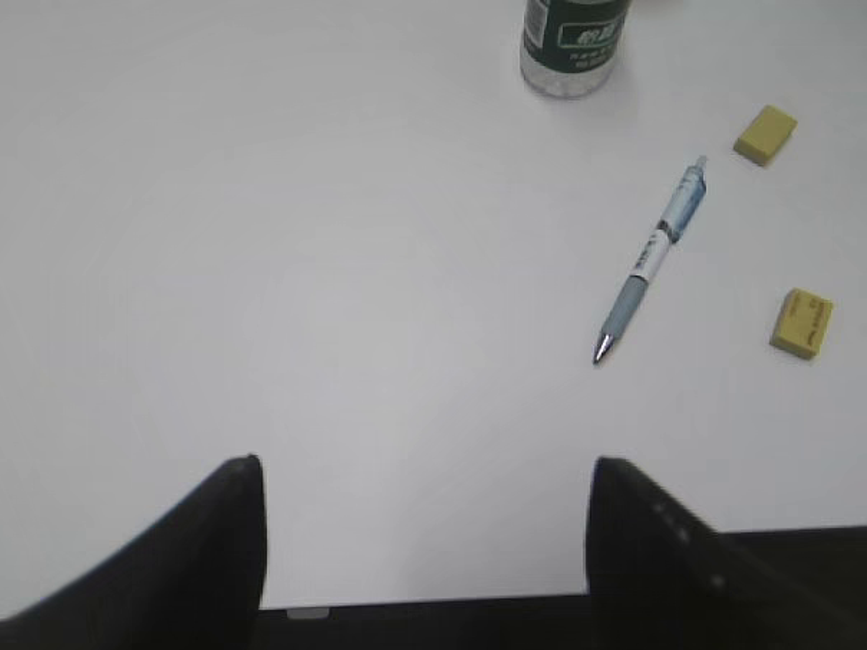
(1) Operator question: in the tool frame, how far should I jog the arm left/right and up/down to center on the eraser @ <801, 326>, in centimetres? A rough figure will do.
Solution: 20 right / 7 down
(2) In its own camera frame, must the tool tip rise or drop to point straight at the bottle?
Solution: up
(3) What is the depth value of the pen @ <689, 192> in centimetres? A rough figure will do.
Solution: 41
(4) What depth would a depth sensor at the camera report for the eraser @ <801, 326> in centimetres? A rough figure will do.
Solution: 37
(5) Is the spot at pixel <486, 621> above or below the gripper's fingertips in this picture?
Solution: below
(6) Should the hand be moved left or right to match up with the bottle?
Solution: right
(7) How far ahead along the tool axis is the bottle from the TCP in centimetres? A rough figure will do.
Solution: 34
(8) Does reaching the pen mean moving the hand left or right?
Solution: right
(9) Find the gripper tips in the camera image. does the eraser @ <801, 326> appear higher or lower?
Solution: higher
